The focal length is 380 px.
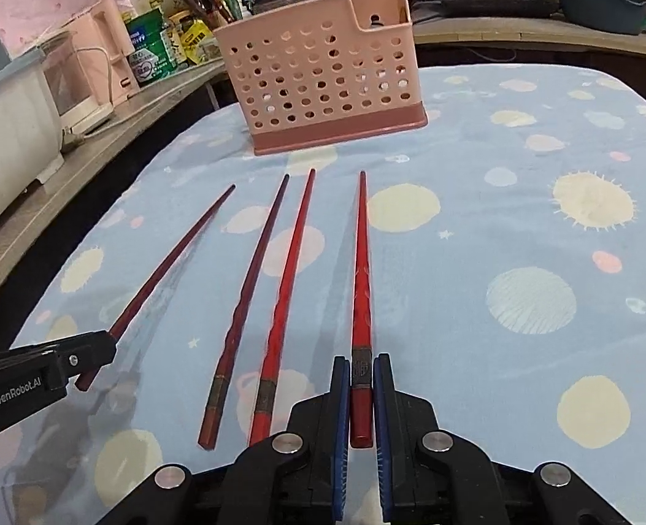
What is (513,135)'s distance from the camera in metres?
0.297

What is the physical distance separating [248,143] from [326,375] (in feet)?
1.103

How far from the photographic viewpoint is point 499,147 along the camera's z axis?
28.8 cm

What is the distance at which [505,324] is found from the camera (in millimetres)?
171

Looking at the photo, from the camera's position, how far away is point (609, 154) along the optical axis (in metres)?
0.244

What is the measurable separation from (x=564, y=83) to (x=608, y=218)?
29.4 cm

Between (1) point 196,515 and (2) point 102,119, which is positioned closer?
(1) point 196,515

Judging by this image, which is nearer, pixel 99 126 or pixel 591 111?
pixel 591 111

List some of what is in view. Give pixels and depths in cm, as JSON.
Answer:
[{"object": "pink perforated holder", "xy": [324, 78], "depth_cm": 32.9}, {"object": "dark chopstick", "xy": [242, 305], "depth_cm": 23.0}, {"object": "bright red chopstick", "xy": [288, 293], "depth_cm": 22.7}]

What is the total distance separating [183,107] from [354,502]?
690 mm

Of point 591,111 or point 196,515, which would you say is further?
point 591,111

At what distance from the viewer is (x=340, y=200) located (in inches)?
11.22

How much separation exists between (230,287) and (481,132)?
0.253 metres

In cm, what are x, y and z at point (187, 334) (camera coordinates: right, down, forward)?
(-8.7, 4.5, 22.9)

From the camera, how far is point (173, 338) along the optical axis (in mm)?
229

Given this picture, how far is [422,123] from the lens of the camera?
1.151 ft

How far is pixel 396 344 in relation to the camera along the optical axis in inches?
7.16

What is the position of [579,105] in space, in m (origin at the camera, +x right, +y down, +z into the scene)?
(0.275, -0.177, 0.322)
